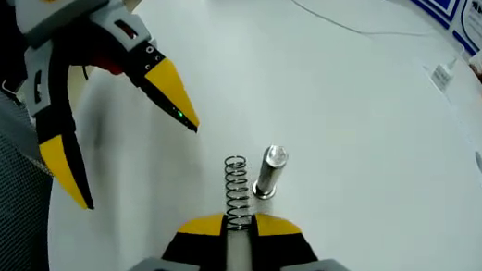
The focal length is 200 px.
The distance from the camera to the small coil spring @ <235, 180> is 14.1 cm.
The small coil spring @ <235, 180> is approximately 1.6 cm in width.
